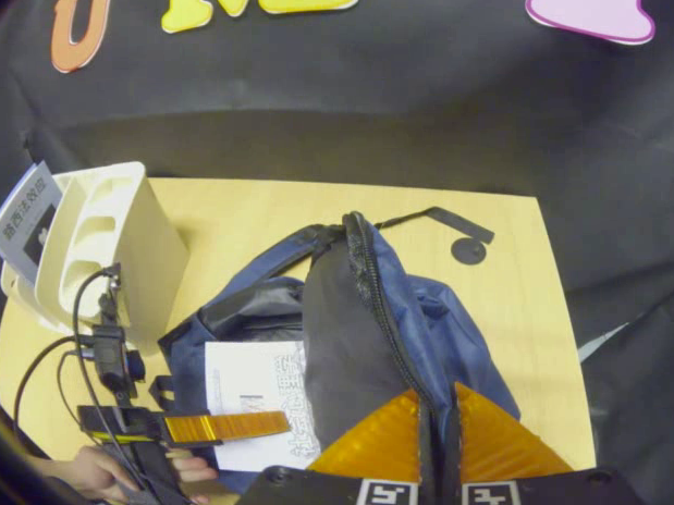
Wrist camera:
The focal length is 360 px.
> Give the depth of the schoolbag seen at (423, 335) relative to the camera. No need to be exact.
~5 in.
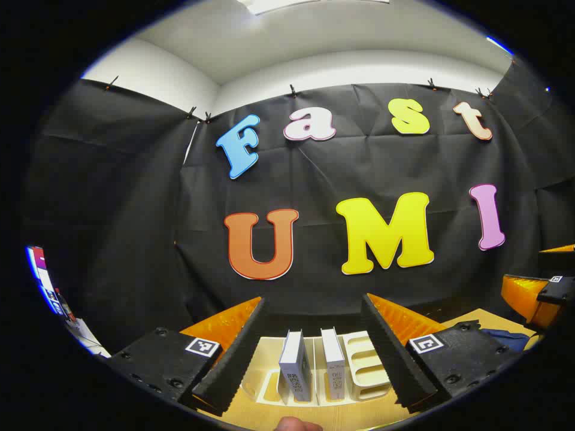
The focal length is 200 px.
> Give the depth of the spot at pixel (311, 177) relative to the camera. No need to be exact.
~26 in.
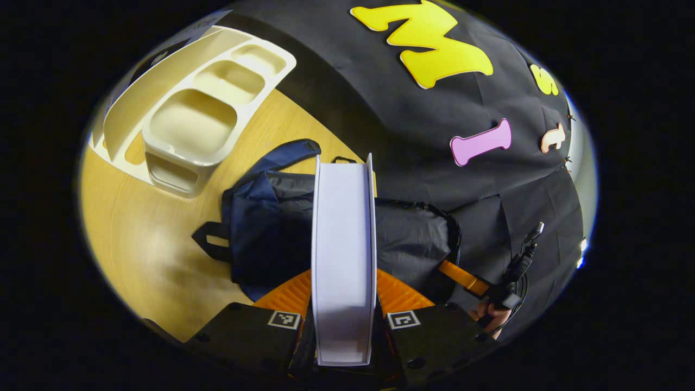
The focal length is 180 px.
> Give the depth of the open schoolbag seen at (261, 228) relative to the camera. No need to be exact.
~10 in.
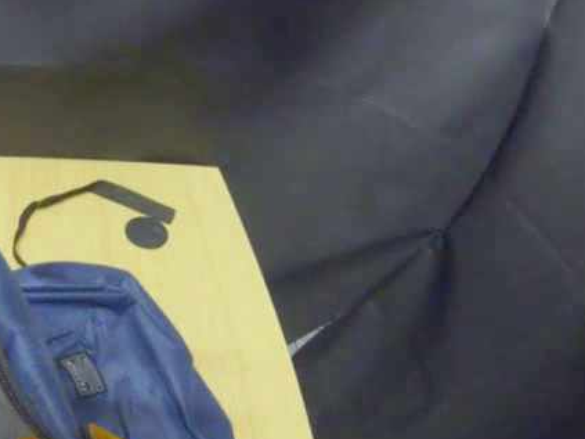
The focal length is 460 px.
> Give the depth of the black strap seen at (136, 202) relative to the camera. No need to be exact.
~23 in.
